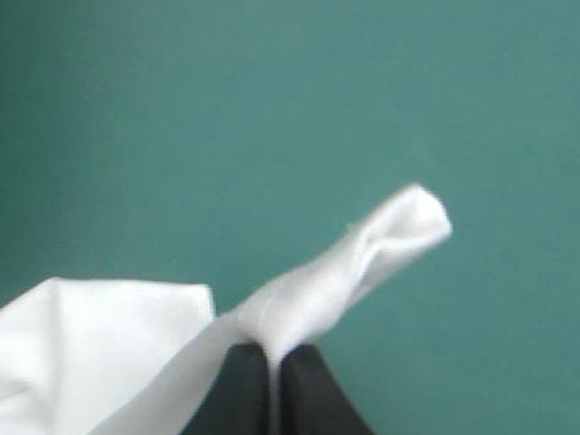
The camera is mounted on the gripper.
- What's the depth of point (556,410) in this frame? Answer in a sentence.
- It's 0.241 m away.
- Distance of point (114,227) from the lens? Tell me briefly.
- 0.238 m, roughly.
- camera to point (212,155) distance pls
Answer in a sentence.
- The camera is 0.249 m from point (212,155).
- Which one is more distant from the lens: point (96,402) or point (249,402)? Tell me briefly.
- Point (96,402), by depth.
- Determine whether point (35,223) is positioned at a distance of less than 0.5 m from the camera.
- yes
